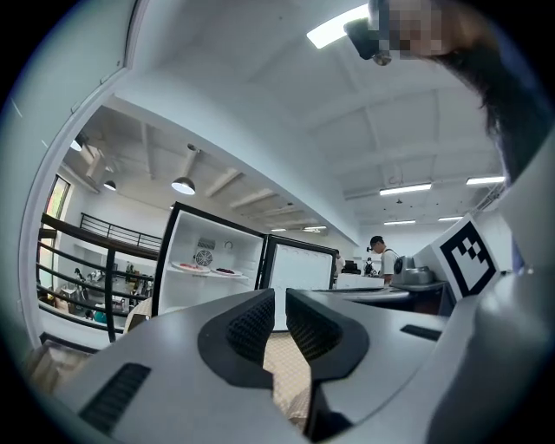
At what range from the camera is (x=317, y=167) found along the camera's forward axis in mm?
2902

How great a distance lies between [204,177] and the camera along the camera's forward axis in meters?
4.08

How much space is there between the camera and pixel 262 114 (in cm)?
177.4

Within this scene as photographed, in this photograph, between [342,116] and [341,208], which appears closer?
[342,116]

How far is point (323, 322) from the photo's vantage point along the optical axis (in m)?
0.06

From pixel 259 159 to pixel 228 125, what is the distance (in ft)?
1.99

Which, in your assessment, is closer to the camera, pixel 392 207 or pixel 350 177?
pixel 350 177

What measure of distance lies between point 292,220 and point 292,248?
5.12m

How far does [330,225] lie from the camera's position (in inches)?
130.61

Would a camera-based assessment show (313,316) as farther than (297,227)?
No

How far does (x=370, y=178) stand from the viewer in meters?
3.22

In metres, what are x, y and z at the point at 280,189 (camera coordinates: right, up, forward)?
(0.021, 0.529, 2.018)

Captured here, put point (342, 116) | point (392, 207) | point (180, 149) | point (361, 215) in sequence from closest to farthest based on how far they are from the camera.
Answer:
point (342, 116)
point (180, 149)
point (392, 207)
point (361, 215)

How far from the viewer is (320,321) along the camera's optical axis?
0.209ft

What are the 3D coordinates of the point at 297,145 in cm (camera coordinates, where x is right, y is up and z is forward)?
(37.4, 156.5, 239.1)

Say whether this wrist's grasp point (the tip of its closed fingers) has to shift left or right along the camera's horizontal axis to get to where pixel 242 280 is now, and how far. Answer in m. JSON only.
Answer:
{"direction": "left", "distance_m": 0.192}

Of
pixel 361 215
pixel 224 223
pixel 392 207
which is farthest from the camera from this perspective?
pixel 361 215

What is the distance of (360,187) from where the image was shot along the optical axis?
368.1cm

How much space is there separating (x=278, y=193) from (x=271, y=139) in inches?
35.68

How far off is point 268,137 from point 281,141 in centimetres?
30.4

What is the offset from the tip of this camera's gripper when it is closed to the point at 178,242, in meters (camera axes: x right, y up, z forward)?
(-0.464, -0.034, 0.395)

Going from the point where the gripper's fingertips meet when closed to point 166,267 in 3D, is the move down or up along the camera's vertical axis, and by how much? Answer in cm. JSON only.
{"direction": "down", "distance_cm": 8.3}

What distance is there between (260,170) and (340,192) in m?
3.11

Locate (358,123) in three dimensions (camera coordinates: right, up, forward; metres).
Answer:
(1.574, 1.981, 1.997)

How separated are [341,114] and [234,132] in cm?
203.4

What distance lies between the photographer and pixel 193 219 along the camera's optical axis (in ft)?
1.36

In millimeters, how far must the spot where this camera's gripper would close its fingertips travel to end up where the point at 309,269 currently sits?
578
